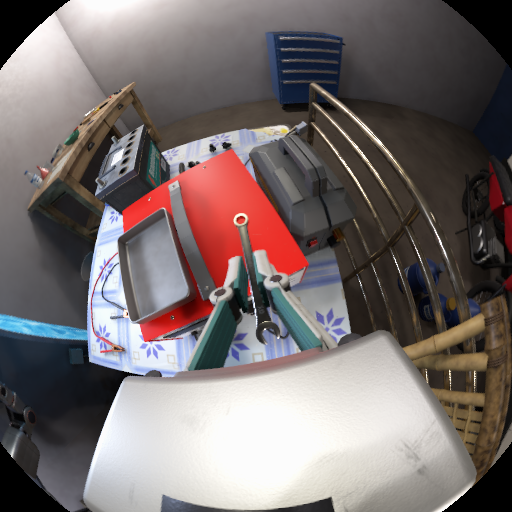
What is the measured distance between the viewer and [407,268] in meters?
0.93

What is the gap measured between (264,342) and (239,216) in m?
0.14

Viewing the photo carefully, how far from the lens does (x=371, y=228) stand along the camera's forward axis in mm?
1156

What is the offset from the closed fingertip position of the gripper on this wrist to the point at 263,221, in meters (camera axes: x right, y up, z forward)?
(0.016, 0.068, 0.121)

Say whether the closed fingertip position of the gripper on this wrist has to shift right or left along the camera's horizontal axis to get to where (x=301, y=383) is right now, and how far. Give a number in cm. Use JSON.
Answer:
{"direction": "right", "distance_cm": 1.6}

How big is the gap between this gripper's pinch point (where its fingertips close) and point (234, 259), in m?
0.02

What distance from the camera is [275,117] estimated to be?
1.72 metres

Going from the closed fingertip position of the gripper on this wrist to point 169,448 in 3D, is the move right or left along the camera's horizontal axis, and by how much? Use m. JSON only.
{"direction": "left", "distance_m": 0.017}

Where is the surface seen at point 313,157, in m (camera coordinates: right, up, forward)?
(0.090, 0.155, 0.263)

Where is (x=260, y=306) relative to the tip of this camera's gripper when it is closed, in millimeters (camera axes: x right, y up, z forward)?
(9, -33, 4)

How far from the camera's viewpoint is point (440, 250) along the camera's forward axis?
0.30 meters

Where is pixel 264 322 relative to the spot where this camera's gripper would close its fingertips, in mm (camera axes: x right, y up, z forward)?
(13, -47, -2)

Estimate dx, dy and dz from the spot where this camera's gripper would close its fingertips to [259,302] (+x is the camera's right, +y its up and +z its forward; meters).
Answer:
(0.008, -0.029, 0.005)

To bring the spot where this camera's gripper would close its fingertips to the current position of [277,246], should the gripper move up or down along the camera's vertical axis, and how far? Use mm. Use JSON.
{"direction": "up", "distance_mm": 29}

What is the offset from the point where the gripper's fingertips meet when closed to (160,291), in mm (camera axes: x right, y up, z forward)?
(-147, -42, 102)

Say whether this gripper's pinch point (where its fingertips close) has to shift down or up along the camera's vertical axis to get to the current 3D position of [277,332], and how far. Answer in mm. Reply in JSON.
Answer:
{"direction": "down", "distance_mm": 56}

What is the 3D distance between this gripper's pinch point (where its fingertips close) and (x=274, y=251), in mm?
109

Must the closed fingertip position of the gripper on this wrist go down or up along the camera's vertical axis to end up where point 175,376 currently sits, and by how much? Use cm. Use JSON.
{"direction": "down", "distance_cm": 2.9}

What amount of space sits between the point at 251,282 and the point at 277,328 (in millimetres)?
51
